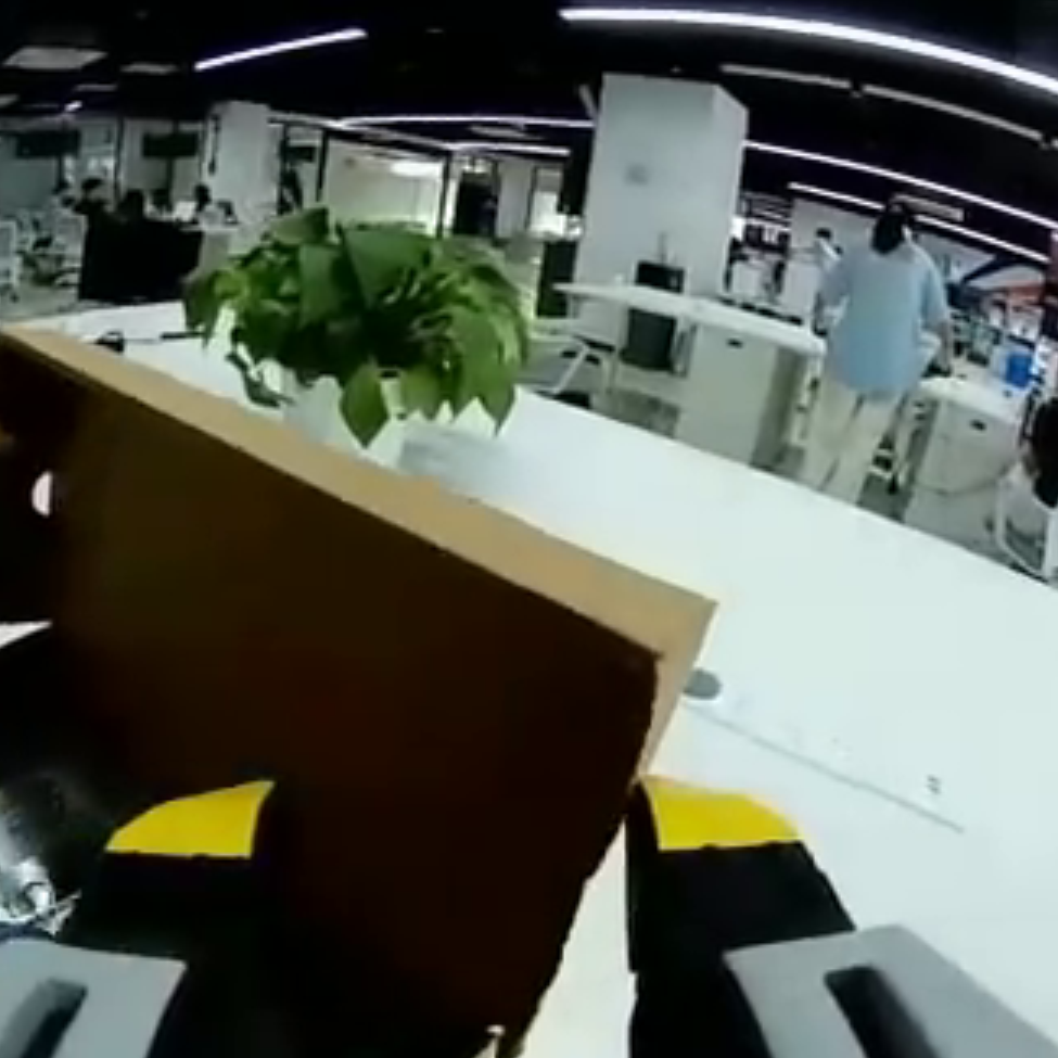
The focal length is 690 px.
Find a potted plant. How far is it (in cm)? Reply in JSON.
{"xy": [385, 323], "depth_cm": 63.7}
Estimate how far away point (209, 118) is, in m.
5.558
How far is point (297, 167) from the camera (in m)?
5.593
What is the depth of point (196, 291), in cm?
64.4
